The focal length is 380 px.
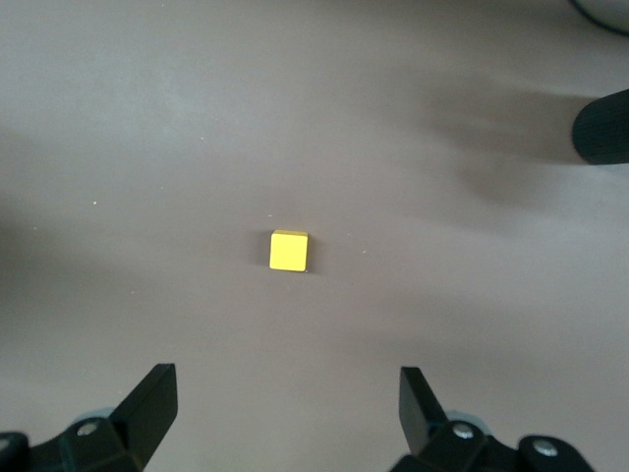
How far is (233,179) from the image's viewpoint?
565 millimetres

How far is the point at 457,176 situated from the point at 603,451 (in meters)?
0.515

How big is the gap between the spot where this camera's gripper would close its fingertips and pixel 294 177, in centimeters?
42.7

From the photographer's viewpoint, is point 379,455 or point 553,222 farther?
point 379,455

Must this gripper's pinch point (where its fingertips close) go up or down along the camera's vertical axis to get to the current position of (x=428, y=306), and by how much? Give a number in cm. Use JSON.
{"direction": "down", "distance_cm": 4.7}

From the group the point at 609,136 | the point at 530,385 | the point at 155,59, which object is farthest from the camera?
the point at 530,385

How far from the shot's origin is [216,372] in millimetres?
607

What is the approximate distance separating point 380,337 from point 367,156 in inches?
11.00

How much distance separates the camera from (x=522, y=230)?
570mm

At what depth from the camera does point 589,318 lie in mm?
588

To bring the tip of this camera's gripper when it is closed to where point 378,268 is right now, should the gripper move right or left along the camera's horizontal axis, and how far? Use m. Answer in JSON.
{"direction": "right", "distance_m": 0.105}

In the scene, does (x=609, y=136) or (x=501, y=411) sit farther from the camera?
(x=501, y=411)

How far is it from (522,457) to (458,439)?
0.051ft

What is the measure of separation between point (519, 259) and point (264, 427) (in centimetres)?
48.4

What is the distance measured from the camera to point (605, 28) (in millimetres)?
530

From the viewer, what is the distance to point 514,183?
22.09 inches

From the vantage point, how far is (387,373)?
60.4 centimetres

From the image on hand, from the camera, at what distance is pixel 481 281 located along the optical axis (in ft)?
1.909

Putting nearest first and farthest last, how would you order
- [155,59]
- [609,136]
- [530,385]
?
[609,136], [155,59], [530,385]

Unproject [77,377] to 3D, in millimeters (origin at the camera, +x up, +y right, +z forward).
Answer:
(-226, -389, 611)

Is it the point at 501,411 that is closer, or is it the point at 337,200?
the point at 337,200

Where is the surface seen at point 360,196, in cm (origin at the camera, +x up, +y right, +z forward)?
(6.1, 6.4, 56.6)

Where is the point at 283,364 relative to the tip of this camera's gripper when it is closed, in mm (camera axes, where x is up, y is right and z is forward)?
(-142, -42, 440)

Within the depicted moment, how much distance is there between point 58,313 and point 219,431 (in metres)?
0.320

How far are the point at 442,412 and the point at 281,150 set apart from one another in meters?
0.487

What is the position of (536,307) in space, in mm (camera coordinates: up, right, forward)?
(-108, 340, 586)

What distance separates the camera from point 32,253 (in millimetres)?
583
